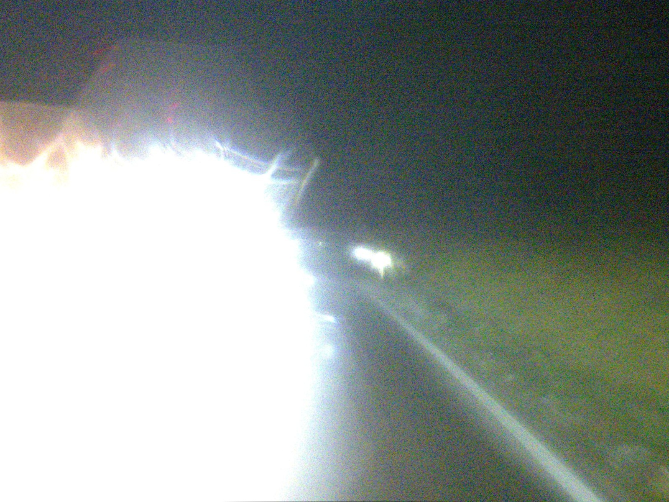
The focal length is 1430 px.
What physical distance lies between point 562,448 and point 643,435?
824 millimetres

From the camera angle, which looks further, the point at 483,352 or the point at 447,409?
the point at 483,352

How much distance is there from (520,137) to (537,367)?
24852mm

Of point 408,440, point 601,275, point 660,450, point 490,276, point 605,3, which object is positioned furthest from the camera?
point 490,276

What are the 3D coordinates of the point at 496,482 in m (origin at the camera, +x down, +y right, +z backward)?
(1.38, 0.97, -8.58)

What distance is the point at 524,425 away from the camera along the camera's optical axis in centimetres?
1115

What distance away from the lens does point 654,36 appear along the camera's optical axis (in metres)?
27.6

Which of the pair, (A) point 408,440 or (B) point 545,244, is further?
(B) point 545,244

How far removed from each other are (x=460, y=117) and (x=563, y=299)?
101 ft

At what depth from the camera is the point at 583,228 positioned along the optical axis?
26.5 m

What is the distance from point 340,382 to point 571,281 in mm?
10463

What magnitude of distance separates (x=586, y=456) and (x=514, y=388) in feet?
13.5

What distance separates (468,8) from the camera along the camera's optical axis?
193ft

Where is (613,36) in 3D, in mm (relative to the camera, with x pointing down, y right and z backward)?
(-4122, 5406, -27707)

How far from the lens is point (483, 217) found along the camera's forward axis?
41.0 m

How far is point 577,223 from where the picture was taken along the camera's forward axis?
2629 centimetres

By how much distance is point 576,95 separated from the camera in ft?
92.7

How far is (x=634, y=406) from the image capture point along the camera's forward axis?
1240cm

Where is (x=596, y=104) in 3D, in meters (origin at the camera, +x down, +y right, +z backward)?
(-2.95, 5.30, -29.04)

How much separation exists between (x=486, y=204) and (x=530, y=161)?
6.29 meters

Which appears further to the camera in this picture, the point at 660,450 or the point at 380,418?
the point at 380,418

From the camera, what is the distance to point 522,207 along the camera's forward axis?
37.8 meters

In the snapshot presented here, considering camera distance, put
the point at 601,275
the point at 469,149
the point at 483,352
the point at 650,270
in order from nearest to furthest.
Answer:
1. the point at 483,352
2. the point at 650,270
3. the point at 601,275
4. the point at 469,149
